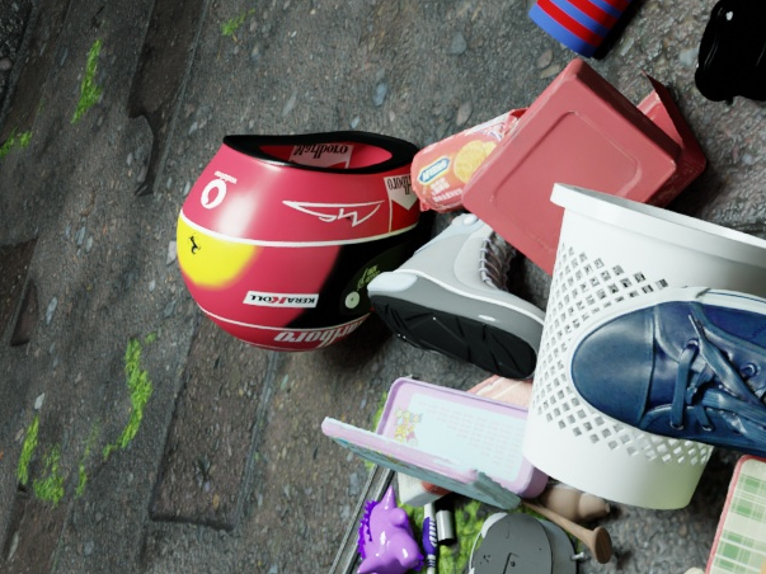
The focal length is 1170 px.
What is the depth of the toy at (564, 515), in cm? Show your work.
Opposite edges: (526, 501), (607, 563)
Real size ≈ 8.4 cm
Apparent size = √((607 − 526)² + (563 − 501)²) = 102 px
Distance = focal length × real size ÷ apparent size = 1170 × 8.4 ÷ 102 = 96.4 cm
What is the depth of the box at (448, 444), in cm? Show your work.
Opposite edges: (325, 418), (541, 491)
Real size ≈ 19.7 cm
Apparent size = √((541 − 325)² + (491 − 418)²) = 228 px
Distance = focal length × real size ÷ apparent size = 1170 × 19.7 ÷ 228 = 101.1 cm
